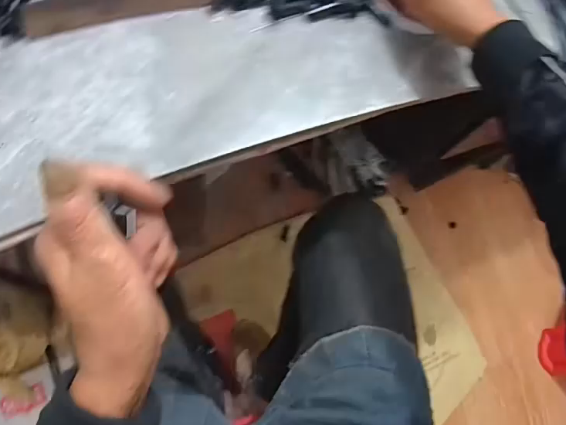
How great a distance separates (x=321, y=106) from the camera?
38.5 centimetres

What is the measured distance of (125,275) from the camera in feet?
0.71

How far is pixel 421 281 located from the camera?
1.22m

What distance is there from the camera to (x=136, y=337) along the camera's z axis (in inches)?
8.78

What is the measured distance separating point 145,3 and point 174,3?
0.03 metres

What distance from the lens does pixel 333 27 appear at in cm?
41.5

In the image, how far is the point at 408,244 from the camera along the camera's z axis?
1.22 metres

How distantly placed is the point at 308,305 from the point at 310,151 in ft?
2.38

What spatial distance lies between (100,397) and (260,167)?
3.245 ft

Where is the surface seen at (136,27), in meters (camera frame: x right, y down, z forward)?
(-0.122, -0.165, 0.381)

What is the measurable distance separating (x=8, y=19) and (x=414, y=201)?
107.1cm

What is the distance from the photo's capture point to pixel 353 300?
0.54 meters

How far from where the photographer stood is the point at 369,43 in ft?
1.36

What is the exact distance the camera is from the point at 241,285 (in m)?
1.12

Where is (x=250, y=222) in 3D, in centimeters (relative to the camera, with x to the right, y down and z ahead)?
(-7.9, 2.5, 114.8)

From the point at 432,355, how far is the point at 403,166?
0.48 meters

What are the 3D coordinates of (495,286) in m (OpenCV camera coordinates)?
(0.658, 0.205, 1.344)
